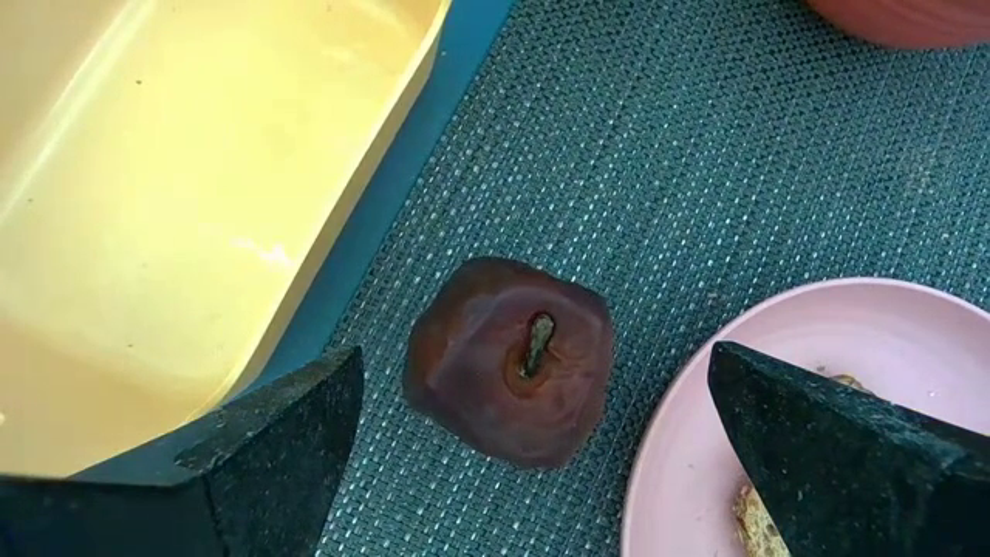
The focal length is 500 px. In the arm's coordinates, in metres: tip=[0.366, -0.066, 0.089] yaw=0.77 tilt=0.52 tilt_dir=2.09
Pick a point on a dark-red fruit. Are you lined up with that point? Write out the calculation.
Dark-red fruit: pixel (511, 359)
Going straight down, the gripper lands at: (525, 368)
Offset right in the picture ~ -0.004 m
Offset up in the picture ~ 0.002 m
Picture right, in the arm's axes = (cos(yaw), sin(yaw)) = (cos(0.77), sin(0.77)) = (0.718, 0.696)
Picture up, in the arm's axes = (-sin(yaw), cos(yaw)) = (-0.696, 0.718)
Move = offset right * picture right + offset up * picture up = -0.004 * (0.718, 0.696) + 0.002 * (-0.696, 0.718) = (-0.004, -0.001) m
Target = tip + move = (0.366, -0.066) + (-0.004, -0.001) = (0.362, -0.067) m
Length of the move = sqrt((-0.004)**2 + (-0.001)**2) = 0.004 m
Lined up (within 0.02 m)? 0.004 < 0.02, so yes
